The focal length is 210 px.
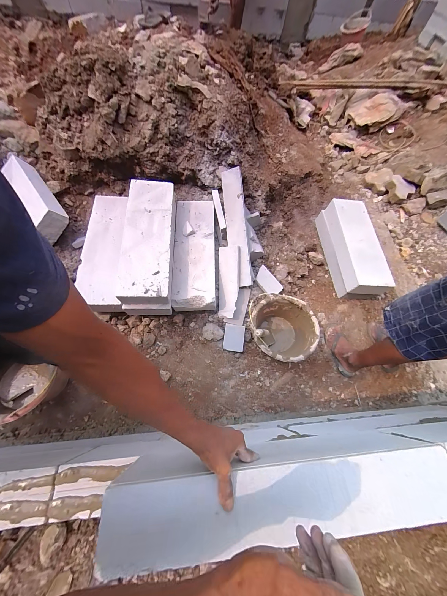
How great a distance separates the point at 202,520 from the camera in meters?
0.313

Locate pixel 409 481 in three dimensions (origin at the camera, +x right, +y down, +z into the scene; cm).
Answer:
(31.7, 31.3, 35.3)

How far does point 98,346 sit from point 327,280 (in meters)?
1.238

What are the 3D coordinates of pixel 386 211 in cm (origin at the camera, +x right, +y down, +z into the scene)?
(108.1, -57.4, 137.5)

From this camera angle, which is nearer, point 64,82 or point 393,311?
point 393,311

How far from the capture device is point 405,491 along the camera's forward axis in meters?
0.345

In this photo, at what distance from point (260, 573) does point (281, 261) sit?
1125mm

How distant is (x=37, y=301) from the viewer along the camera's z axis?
17.7cm

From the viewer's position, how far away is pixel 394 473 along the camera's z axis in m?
0.356

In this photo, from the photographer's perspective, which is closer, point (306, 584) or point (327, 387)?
point (306, 584)

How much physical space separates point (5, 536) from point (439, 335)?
1.506m

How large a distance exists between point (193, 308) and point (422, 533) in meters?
1.190

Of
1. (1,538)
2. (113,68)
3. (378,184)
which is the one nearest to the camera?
(1,538)

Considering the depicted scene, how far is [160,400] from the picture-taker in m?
0.290

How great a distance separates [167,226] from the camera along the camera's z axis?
0.917m

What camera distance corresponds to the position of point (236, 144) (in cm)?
101.4

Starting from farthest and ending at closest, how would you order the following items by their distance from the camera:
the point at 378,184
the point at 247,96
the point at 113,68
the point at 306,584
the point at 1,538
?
1. the point at 378,184
2. the point at 247,96
3. the point at 113,68
4. the point at 1,538
5. the point at 306,584

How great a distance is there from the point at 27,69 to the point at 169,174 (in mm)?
1538

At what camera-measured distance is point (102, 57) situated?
31.90 inches

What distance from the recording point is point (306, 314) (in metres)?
0.899

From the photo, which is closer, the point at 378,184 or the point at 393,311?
the point at 393,311

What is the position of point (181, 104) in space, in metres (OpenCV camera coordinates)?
(-0.186, -0.857, 0.915)

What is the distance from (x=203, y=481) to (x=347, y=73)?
284.9 centimetres
